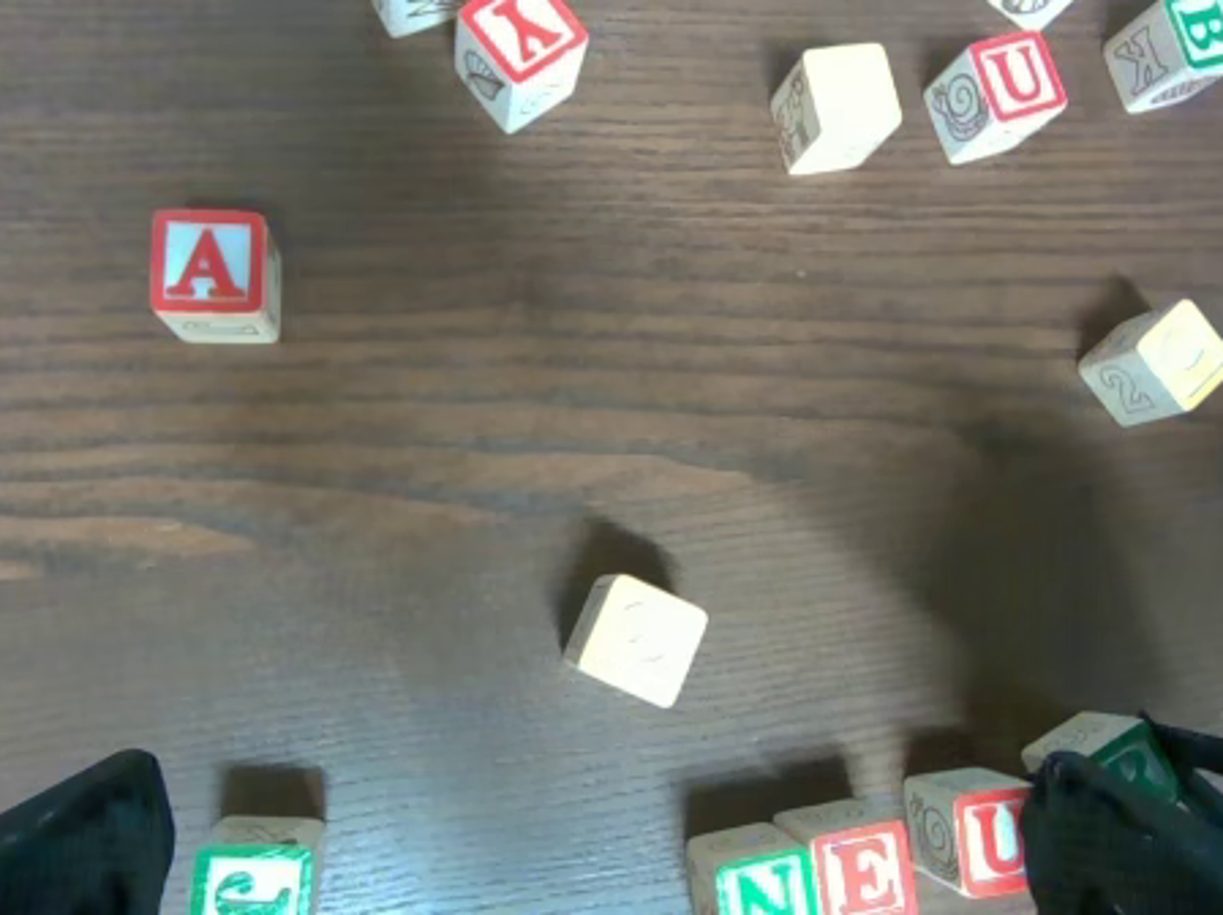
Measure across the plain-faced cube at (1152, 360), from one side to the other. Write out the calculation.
Real size ~ 3.6 cm
Opposite edges: (1124, 326), (1192, 407)
Size in pixels = sqrt((1192 - 1124)**2 + (407 - 326)**2) = 106 px
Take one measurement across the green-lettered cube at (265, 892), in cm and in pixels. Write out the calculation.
Real size ~ 3.0 cm
Opposite edges: (195, 887), (315, 897)
Size in pixels = sqrt((315 - 195)**2 + (897 - 887)**2) = 120 px
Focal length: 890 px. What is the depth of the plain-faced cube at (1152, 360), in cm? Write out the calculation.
Depth = focal length * real size / size in pixels = 890 * 3.6 / 106 = 30.2 cm
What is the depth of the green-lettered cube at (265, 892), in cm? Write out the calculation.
Depth = focal length * real size / size in pixels = 890 * 3.0 / 120 = 22.2 cm
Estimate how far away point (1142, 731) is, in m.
0.281
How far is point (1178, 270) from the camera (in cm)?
34.0
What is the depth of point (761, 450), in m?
0.301
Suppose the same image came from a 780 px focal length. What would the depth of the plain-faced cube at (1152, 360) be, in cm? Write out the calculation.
Depth = focal length * real size / size in pixels = 780 * 3.6 / 106 = 26.5 cm
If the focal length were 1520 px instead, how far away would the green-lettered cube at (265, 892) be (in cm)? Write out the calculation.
Depth = focal length * real size / size in pixels = 1520 * 3.0 / 120 = 38.0 cm
